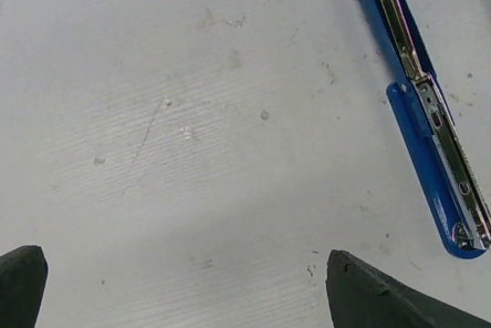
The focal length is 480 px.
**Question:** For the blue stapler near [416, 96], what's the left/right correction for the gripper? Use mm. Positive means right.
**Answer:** 163

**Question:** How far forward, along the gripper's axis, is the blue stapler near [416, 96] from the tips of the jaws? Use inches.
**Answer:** 8.1

